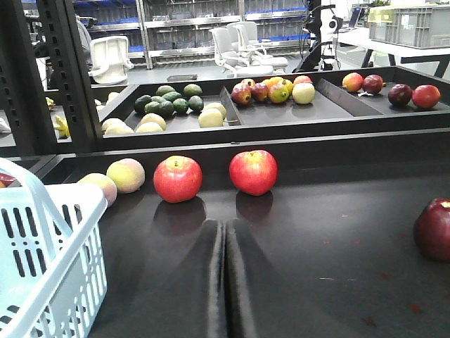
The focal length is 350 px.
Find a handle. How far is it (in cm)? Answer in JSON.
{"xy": [41, 200], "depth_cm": 30.8}
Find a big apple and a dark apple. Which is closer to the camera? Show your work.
Big apple: pixel (177, 176), depth ≈ 67.1 cm
Dark apple: pixel (401, 93), depth ≈ 115.4 cm
Depths: 67.1 < 115.4
Answer: big apple
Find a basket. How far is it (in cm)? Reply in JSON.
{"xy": [52, 271], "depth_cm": 30.8}
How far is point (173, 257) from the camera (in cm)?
55.2
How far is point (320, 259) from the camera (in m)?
0.52
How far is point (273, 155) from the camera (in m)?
0.80
